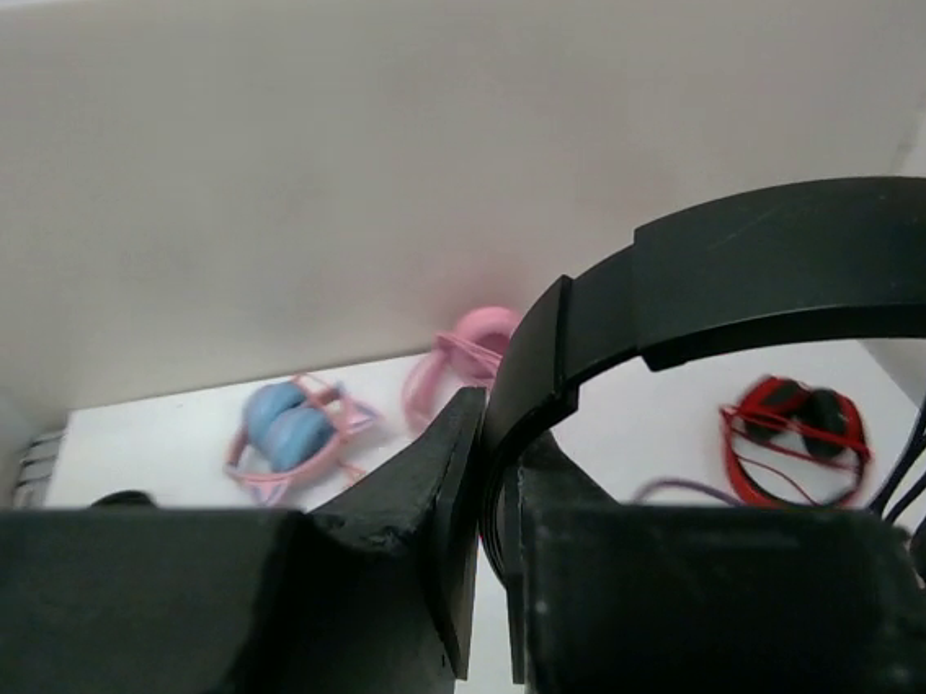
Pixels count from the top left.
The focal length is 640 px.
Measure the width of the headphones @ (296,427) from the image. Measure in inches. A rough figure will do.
6 in or so.

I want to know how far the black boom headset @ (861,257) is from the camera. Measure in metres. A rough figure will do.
Around 0.07 m.

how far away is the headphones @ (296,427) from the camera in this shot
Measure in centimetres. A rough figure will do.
Somewhere near 72 cm.

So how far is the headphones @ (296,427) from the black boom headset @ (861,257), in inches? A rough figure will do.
I'd say 28 in.

